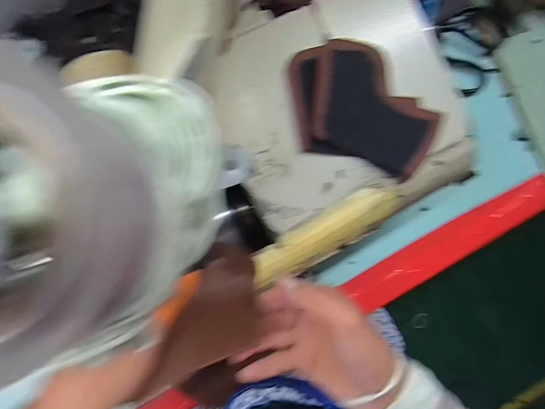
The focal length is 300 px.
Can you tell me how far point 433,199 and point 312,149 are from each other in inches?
10.52

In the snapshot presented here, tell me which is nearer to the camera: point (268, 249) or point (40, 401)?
point (40, 401)

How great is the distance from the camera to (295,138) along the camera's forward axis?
0.880 ft

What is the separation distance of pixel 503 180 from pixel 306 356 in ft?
1.291

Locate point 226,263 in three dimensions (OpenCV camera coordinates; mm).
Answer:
(-40, 51, 259)

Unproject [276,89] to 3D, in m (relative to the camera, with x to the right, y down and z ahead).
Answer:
(0.004, -0.102, 0.267)

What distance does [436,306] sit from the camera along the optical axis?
1821 mm

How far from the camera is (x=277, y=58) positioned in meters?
0.266

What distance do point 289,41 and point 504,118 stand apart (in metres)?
0.368

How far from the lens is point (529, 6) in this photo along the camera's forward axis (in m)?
0.429

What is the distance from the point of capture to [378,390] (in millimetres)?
213

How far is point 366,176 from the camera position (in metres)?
0.276

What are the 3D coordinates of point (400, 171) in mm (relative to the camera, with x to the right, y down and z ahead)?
(118, -30, 276)

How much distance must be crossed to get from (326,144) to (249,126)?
0.072 meters

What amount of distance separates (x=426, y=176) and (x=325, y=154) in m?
0.105

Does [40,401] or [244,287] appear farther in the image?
[244,287]

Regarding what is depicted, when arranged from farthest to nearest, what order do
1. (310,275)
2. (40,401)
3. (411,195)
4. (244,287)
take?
(310,275), (411,195), (244,287), (40,401)

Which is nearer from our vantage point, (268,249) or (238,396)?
(268,249)

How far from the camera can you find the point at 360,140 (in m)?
0.274

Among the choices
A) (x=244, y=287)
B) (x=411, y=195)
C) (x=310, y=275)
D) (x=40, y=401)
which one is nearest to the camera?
(x=40, y=401)

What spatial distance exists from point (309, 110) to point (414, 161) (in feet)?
0.357

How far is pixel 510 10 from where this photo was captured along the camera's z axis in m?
0.410

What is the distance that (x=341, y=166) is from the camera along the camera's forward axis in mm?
274
